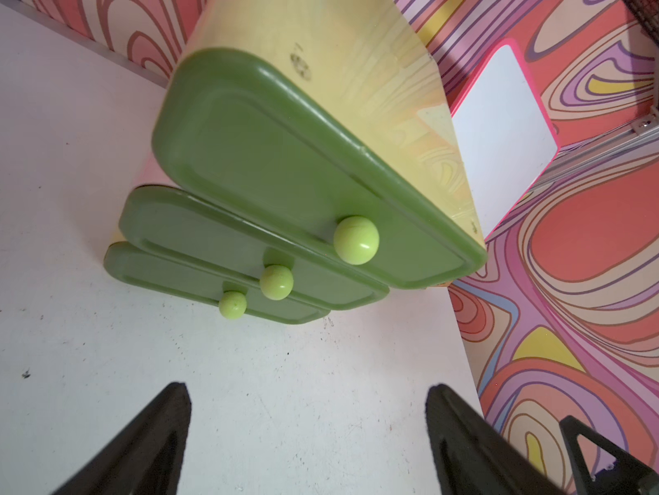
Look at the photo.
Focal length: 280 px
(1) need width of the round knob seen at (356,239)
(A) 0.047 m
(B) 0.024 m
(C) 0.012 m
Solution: B
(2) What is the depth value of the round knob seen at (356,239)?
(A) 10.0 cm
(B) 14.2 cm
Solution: B
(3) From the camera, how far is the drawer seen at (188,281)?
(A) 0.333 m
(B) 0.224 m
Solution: B
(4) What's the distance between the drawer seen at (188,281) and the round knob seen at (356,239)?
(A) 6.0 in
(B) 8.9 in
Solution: A
